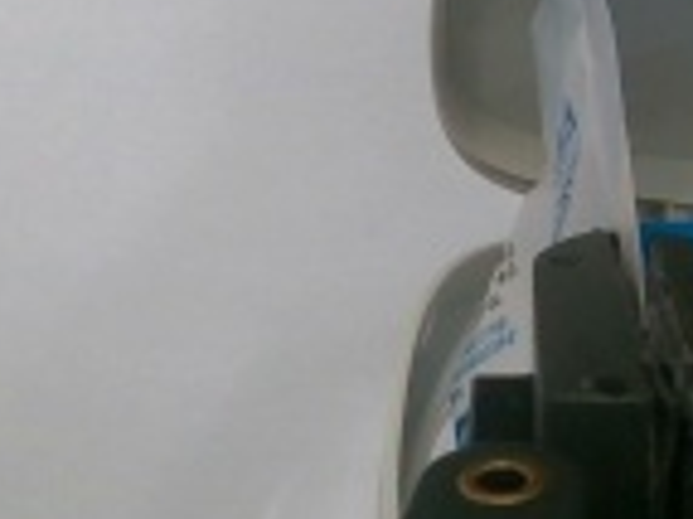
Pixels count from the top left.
The depth of the point at (70, 46) is 13.2 in.
Looking at the point at (21, 191) and the point at (525, 516), the one further back is the point at (21, 191).
Between the point at (361, 385) and the point at (341, 80), the one that comes first in depth is the point at (361, 385).
In this image, the depth of the point at (176, 133) is roughly 12.6 in.
In camera coordinates, the point at (186, 162) has a depth of 12.4 in.
As the crow flies, the point at (186, 162) to the point at (341, 80) is 2.1 in.
